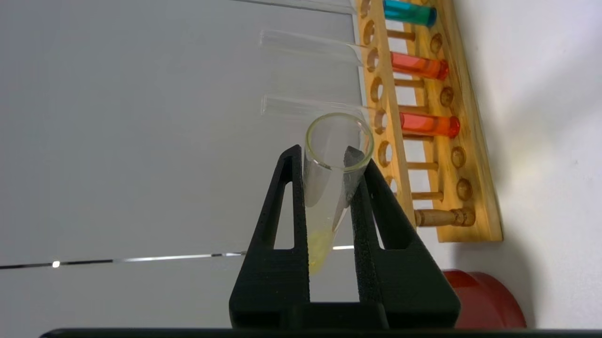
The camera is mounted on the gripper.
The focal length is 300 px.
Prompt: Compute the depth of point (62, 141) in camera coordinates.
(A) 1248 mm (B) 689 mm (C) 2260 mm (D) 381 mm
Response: (D) 381 mm

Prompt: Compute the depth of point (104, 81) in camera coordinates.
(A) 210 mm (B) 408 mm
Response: (B) 408 mm

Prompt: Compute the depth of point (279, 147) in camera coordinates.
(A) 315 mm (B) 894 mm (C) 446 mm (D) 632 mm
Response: (C) 446 mm

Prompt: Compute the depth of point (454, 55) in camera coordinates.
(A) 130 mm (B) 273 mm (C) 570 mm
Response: (B) 273 mm

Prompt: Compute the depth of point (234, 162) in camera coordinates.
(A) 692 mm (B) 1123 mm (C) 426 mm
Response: (C) 426 mm

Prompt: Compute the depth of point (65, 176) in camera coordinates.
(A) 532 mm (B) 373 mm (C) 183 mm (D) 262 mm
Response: (B) 373 mm

